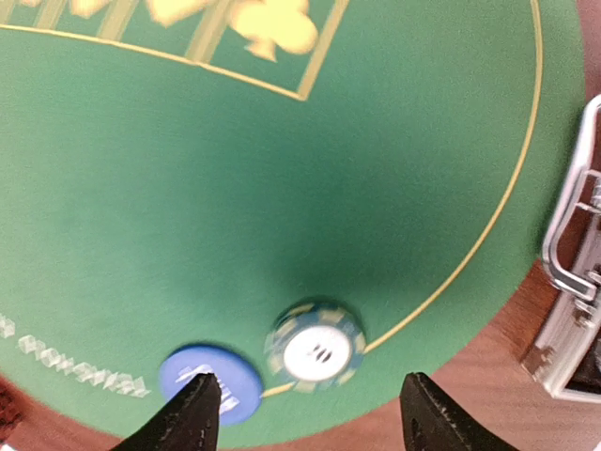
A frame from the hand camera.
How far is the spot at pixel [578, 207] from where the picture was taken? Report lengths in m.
0.126m

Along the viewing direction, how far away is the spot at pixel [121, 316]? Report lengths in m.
0.125m

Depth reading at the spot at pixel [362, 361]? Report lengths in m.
0.127m

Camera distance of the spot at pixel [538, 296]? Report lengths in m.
0.135m

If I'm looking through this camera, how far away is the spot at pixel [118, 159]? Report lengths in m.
0.112m

